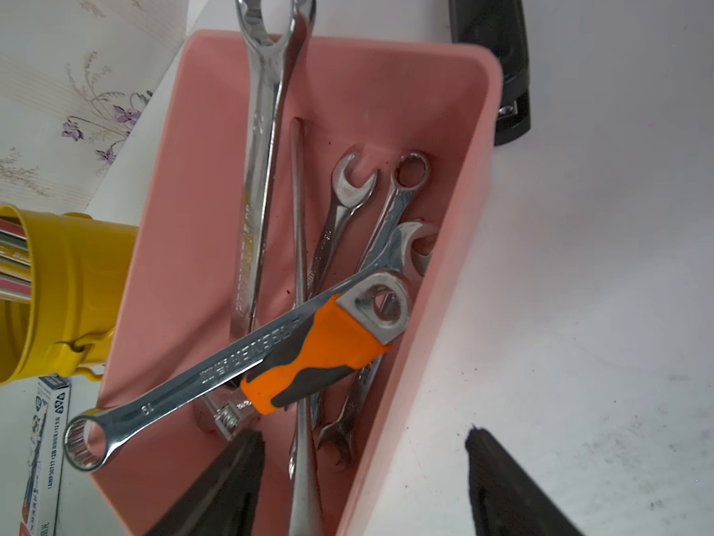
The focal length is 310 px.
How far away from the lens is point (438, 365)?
0.577 feet

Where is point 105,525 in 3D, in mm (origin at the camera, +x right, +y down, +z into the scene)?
(-246, 234, 305)

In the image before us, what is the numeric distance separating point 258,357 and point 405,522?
0.408 ft

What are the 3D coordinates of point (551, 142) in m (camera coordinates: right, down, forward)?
(0.100, -0.060, 0.162)

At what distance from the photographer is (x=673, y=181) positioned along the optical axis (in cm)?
14.1

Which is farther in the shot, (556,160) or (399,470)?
(399,470)

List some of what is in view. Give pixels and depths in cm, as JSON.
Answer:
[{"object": "orange-handled wrench", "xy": [319, 348], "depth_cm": 12.9}, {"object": "long silver wrench", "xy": [263, 134], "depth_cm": 14.4}]

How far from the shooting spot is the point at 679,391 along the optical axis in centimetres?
13.5

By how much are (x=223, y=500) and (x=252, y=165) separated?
12.3cm

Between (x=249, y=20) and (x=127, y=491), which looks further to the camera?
(x=127, y=491)

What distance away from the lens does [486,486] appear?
87mm

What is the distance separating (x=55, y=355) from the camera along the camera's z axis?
0.552ft

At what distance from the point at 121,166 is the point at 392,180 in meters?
0.347

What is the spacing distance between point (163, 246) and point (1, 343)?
122 mm

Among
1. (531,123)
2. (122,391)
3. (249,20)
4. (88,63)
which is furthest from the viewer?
(88,63)

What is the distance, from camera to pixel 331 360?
128 millimetres

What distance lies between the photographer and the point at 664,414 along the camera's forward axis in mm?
136

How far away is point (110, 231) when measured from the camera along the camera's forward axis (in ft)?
0.651
